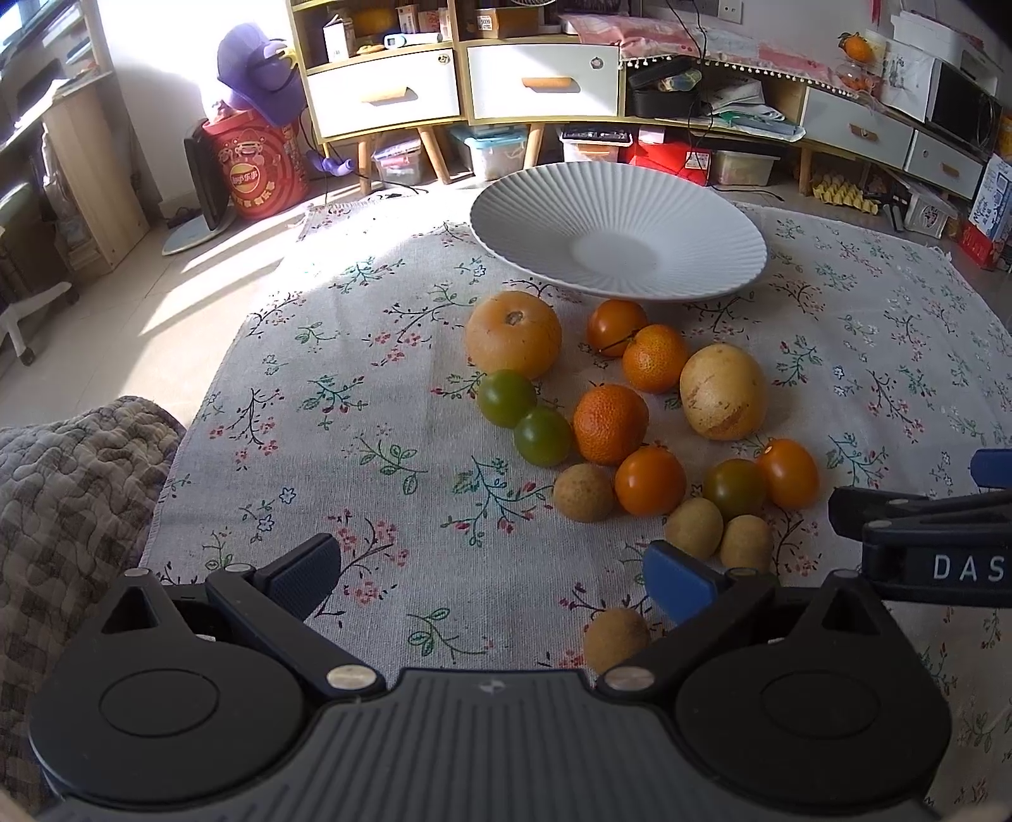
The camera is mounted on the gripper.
Side to side, the width of the large orange pear at pixel x=514, y=334 is about 5.0 centimeters.
In this photo, of the ribbed white plate and the yellow pear at pixel x=723, y=391, the more distant one is the ribbed white plate.
Ranking the large orange pear at pixel x=514, y=334 and the red drum by depth, the farther comes out as the red drum.
